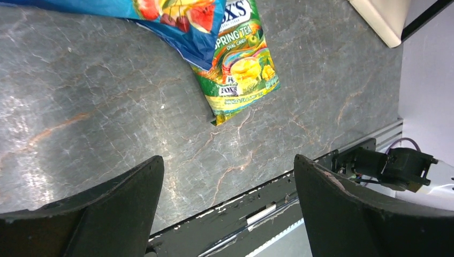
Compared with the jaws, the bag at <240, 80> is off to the right.
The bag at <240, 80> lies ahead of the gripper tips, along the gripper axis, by 16.3 centimeters.
